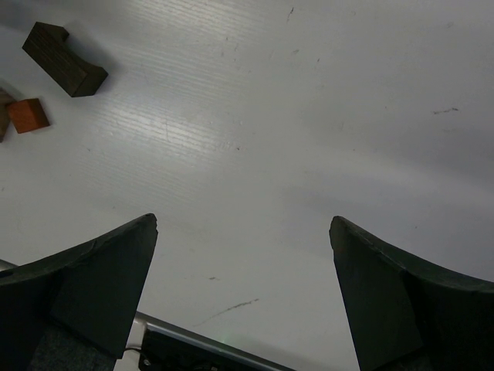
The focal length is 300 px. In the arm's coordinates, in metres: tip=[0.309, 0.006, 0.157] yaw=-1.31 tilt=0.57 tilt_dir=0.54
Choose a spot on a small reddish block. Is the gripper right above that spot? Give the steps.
Small reddish block: pixel (26, 112)
Spot straight below the gripper: (277, 153)
Gap right in the picture ≈ -0.253 m
Gap up in the picture ≈ 0.037 m
Picture right, in the arm's axes = (cos(yaw), sin(yaw)) = (cos(-1.31), sin(-1.31)) = (0.258, -0.966)
Picture up, in the arm's axes = (-sin(yaw), cos(yaw)) = (0.966, 0.258)
Move = gap right · picture right + gap up · picture up = -0.253 · (0.258, -0.966) + 0.037 · (0.966, 0.258) = (-0.030, 0.254) m
New position = tip + move = (0.309, 0.006) + (-0.030, 0.254) = (0.279, 0.260) m
Distance to move = √((-0.030)² + 0.254²) = 0.256 m
Lined up (within 0.02 m)? 0.256 ≥ 0.02, so no
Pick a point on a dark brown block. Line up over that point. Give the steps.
Dark brown block: pixel (79, 77)
Spot straight below the gripper: (277, 153)
Gap right in the picture ≈ -0.172 m
Gap up in the picture ≈ 0.070 m
Picture right, in the arm's axes = (cos(yaw), sin(yaw)) = (cos(-1.31), sin(-1.31)) = (0.258, -0.966)
Picture up, in the arm's axes = (-sin(yaw), cos(yaw)) = (0.966, 0.258)
Move = gap right · picture right + gap up · picture up = -0.172 · (0.258, -0.966) + 0.070 · (0.966, 0.258) = (0.023, 0.184) m
New position = tip + move = (0.309, 0.006) + (0.023, 0.184) = (0.332, 0.190) m
Distance to move = √(0.023² + 0.184²) = 0.185 m
Lined up to begin with (within 0.02 m)? 0.185 ≥ 0.02, so no
